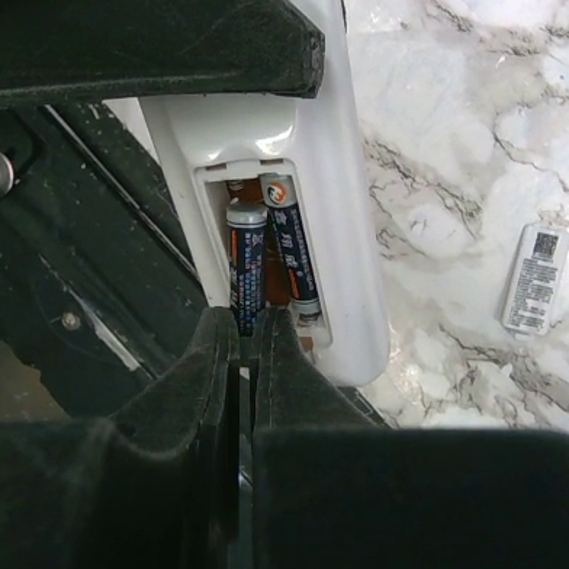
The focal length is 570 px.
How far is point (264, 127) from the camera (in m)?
0.123
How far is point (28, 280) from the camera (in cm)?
35.3
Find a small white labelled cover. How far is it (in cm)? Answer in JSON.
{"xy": [534, 275], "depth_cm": 29.9}
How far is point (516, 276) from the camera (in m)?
0.301
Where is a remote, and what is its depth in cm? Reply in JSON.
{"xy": [338, 243], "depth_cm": 13.5}
